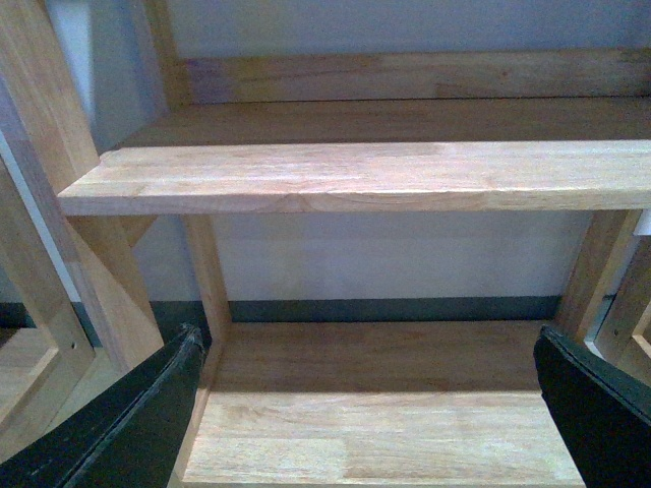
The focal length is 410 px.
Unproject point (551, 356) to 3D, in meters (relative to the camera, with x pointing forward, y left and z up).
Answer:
(0.091, -0.051, -0.024)

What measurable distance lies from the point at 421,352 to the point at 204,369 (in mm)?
380

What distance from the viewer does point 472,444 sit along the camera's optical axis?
583 millimetres

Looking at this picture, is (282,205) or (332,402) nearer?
(282,205)

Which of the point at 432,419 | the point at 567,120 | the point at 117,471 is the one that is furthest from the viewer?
the point at 432,419

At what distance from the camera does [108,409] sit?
0.234 feet

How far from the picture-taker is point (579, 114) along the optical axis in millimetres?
457

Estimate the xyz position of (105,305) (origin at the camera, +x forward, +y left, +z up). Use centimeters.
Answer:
(36.5, 20.0, -5.2)

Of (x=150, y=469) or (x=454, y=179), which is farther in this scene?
(x=454, y=179)

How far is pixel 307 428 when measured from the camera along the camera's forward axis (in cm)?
60.6

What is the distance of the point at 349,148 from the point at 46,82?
24.1cm

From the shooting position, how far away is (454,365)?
696mm

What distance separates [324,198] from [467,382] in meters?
0.51

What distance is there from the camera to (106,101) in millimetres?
560

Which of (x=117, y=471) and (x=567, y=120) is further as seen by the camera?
(x=567, y=120)

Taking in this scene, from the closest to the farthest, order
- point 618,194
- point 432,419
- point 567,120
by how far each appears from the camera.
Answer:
point 618,194 < point 567,120 < point 432,419

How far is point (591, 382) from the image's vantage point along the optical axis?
0.08 m

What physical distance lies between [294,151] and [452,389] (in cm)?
49.0

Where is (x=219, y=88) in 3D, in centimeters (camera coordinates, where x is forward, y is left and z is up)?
(53.3, 14.1, 21.1)

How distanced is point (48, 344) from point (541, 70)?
0.89 metres

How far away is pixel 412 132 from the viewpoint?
1.362 feet

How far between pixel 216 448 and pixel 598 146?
597 millimetres

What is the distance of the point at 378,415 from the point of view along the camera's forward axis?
2.053 feet
